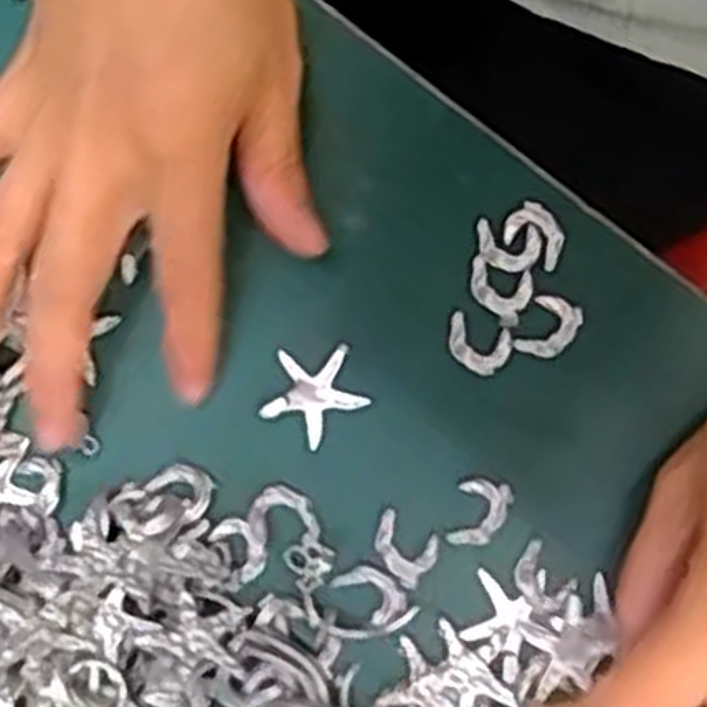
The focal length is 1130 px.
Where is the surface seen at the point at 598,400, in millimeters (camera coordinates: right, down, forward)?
(70, 13, 322)

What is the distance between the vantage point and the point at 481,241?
327 millimetres

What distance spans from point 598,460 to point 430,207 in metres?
0.088

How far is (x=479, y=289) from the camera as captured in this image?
1.069 ft

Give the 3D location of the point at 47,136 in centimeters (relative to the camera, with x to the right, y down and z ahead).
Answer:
(-8.0, -5.7, 29.8)

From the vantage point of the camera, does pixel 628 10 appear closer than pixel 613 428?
No

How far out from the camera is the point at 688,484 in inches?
10.81

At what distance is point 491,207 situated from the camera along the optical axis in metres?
0.329

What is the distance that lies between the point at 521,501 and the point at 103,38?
0.550 feet

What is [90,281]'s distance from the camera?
0.301 meters

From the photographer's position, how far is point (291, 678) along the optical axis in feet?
1.049

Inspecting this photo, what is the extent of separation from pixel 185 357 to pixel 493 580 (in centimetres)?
10.5

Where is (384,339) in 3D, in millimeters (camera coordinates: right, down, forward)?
(9, -4, 329)

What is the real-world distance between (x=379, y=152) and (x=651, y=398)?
0.108 m

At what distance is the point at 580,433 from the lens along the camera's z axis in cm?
32.2

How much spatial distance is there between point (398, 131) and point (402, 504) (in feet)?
0.358

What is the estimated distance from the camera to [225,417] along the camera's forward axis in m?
0.329

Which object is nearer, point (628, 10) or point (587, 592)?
point (587, 592)

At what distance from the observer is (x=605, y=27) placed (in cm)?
42.8

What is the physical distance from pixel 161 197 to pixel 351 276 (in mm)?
66
